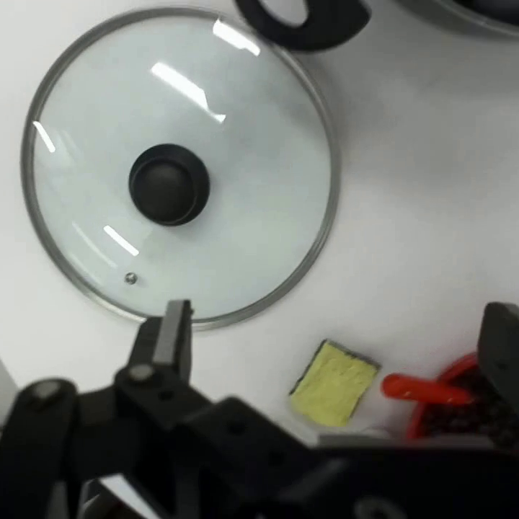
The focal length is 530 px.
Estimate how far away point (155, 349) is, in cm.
13.2
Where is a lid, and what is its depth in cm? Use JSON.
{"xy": [180, 175], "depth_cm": 36.6}
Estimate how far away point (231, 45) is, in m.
0.384
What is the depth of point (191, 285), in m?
0.443
